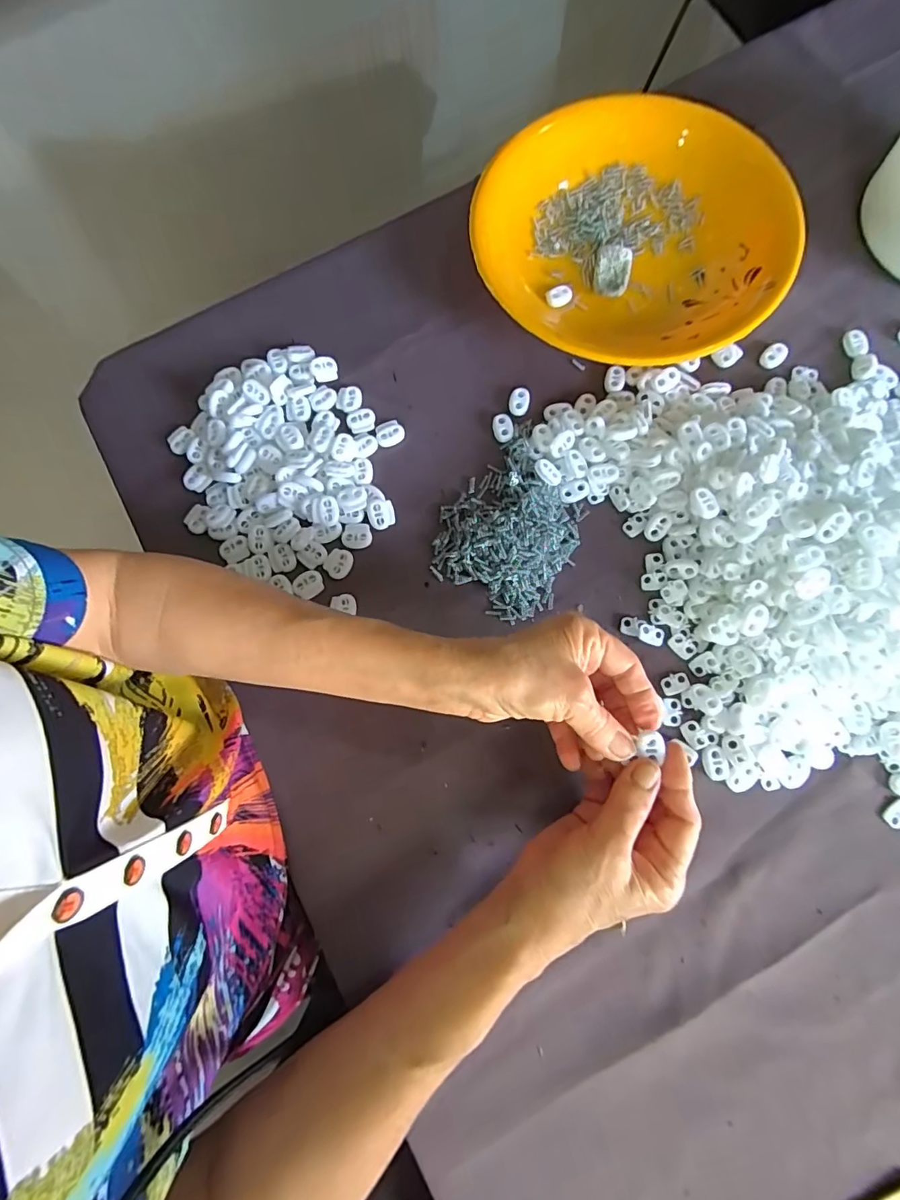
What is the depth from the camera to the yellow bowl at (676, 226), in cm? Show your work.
Edges: (468, 230), (806, 230)
Real size across the view ≈ 26.9 cm
Size in the image = 806 - 468 = 338 px
Focal length ≈ 500 px
Distance from the camera = focal length * real size / size in the image = 500 * 26.9 / 338 = 39.8 cm
